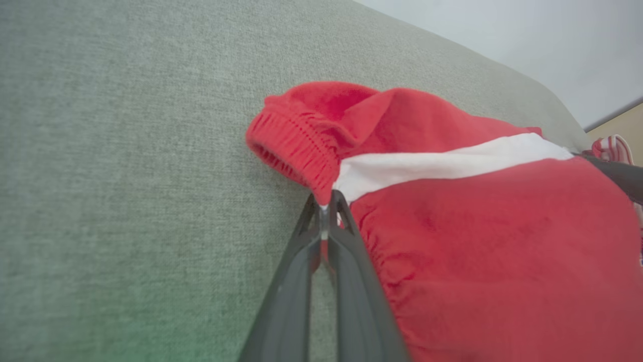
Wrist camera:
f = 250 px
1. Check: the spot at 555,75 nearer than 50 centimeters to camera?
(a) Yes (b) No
b
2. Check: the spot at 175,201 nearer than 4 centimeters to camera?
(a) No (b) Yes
a
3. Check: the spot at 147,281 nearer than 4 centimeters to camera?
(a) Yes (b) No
b
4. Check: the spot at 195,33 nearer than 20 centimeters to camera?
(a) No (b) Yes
b
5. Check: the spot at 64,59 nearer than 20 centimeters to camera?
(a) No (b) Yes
b
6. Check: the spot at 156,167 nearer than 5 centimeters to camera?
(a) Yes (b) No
b
